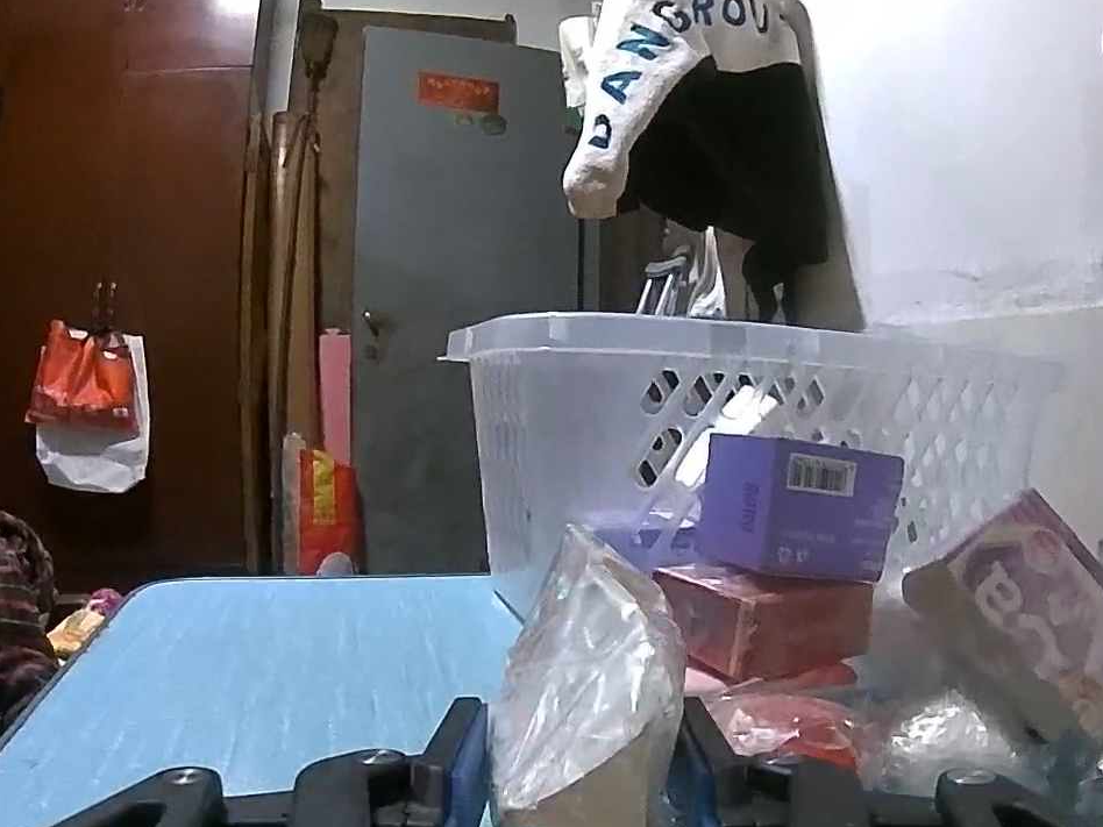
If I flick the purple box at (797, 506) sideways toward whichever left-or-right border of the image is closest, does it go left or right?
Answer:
right
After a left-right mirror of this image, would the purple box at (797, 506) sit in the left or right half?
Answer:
left
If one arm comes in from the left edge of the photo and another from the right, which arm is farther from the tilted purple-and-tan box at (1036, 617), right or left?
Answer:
left
